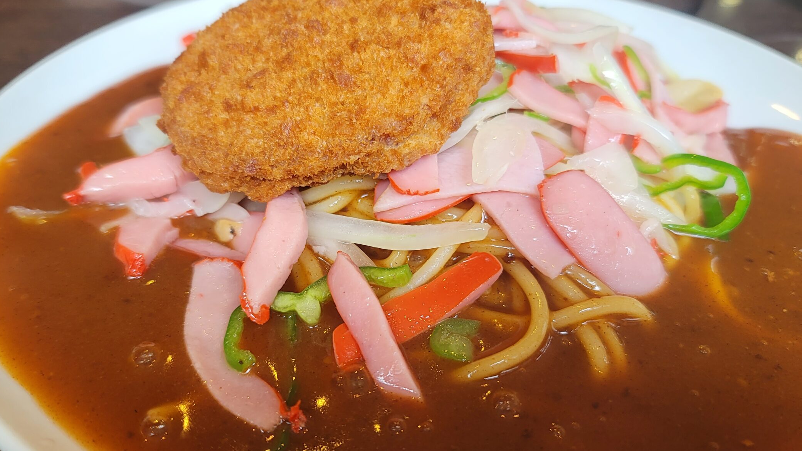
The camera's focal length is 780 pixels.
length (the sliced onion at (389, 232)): 1.8 inches
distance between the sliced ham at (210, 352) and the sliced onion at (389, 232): 2.2 inches
